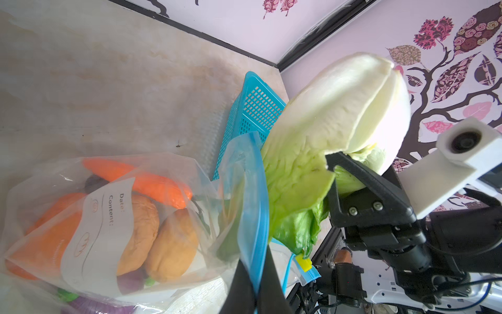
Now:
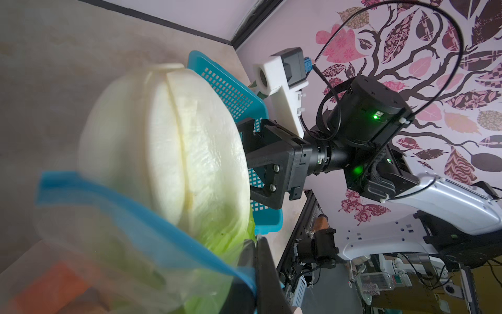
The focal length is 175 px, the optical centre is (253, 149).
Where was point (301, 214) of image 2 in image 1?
[324, 242]
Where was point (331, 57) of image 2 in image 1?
hidden
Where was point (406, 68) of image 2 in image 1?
[459, 110]
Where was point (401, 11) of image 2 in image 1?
[459, 54]
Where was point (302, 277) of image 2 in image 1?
[318, 310]
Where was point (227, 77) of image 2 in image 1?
[273, 96]
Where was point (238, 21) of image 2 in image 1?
[287, 47]
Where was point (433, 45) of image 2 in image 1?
[494, 91]
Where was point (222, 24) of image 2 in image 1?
[271, 49]
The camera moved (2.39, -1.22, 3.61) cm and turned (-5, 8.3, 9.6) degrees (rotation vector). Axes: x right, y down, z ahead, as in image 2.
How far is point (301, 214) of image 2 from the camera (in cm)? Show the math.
In image 1: (324, 242)
Lens distortion: small, but non-square pixels can throw off triangulation
Depth ≈ 68.4 cm
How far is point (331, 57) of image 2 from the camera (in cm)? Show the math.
In image 1: hidden, so can't triangulate
Depth ≈ 64.6 cm
